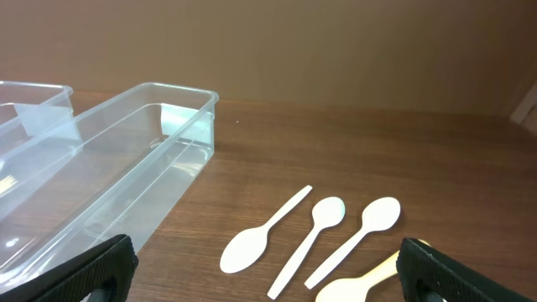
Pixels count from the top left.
The sideways correction needed to align the end effector with the white plastic spoon at <383, 210> is 146 millimetres right.
Projected onto the approach axis, the distance from the fingertips to the white plastic spoon at <383, 210> comes to 209 millimetres.
